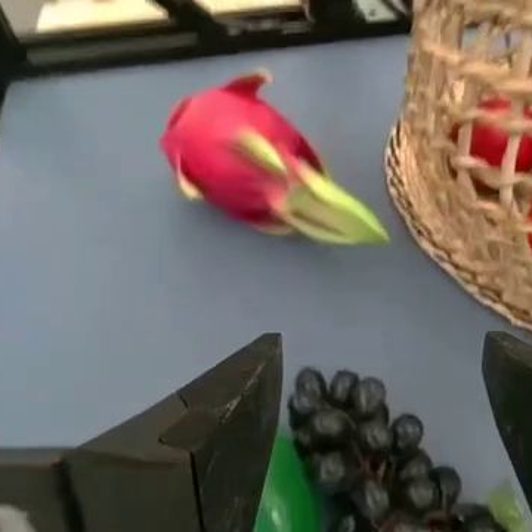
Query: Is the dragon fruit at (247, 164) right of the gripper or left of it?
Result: Left.
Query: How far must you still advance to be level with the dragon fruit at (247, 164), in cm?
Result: 22.6 centimetres.
